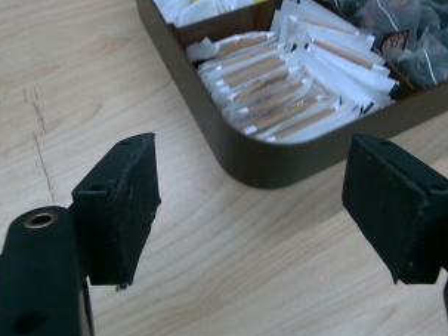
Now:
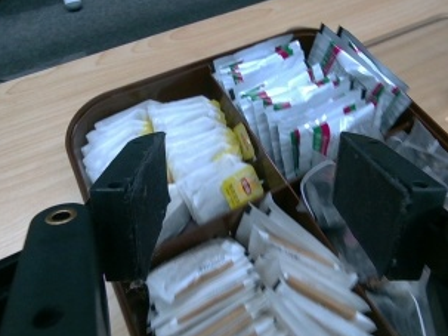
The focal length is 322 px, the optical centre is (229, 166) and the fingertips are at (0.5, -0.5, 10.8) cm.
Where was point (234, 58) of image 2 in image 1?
out of view
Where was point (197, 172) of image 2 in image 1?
out of view
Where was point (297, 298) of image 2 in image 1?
[323, 52]
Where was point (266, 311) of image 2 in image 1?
[297, 60]
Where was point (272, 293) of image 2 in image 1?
[302, 50]
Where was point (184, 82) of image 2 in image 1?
out of view
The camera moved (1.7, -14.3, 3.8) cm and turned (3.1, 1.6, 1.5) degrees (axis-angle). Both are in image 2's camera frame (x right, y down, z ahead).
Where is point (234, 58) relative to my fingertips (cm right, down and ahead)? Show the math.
Match in image 1: out of view, so can't triangulate
Depth by eye ≈ 27.8 cm
Right of the camera = (x - centre x) · depth / focal length = (234 - 229) · 27.8 / 322 = 0.4 cm
Down from the camera = (y - centre y) · depth / focal length = (58 - 166) · 27.8 / 322 = -9.3 cm
Offset = (right, down, depth) - fingertips = (0.4, -9.3, 27.8) - (0.5, -0.5, 10.8) = (-0.1, -8.8, 17.0) cm
Between the fingers? no
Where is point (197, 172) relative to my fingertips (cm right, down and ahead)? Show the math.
Match in image 1: out of view, so can't triangulate
Depth by eye ≈ 24.6 cm
Right of the camera = (x - centre x) · depth / focal length = (197 - 229) · 24.6 / 322 = -2.4 cm
Down from the camera = (y - centre y) · depth / focal length = (172 - 166) · 24.6 / 322 = 0.5 cm
Offset = (right, down, depth) - fingertips = (-2.4, 0.5, 24.6) - (0.5, -0.5, 10.8) = (-2.9, 1.0, 13.8) cm
Between the fingers? no
